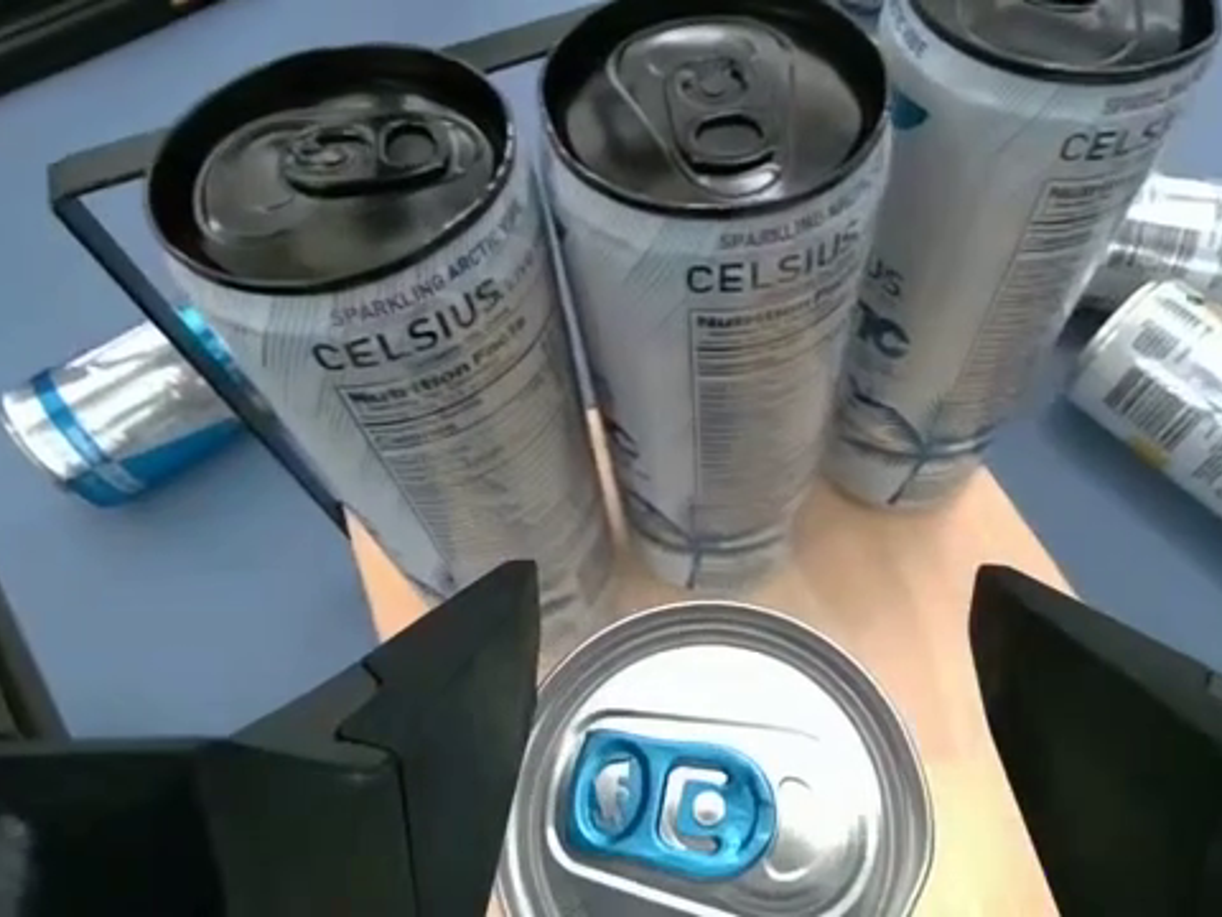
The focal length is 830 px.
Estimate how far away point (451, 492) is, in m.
0.147
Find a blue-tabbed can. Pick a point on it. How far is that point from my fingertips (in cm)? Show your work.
Where the fingertips would meet: at (766, 599), depth: about 10.9 cm
Blue-tabbed can: at (120, 419), depth: about 28.1 cm
Forward = object depth - fingertip depth = 28.1 - 10.9 = 17.2 cm
Right of the fingertips: about -20.5 cm
Down from the fingertips: about -3.2 cm
Total distance = sqrt(forward^2 + right^2 + down^2) = sqrt(17.2^2 + (-20.5)^2 + (-3.2)^2) = 27.0 cm
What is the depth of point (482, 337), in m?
0.124
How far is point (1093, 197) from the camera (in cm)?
14.0
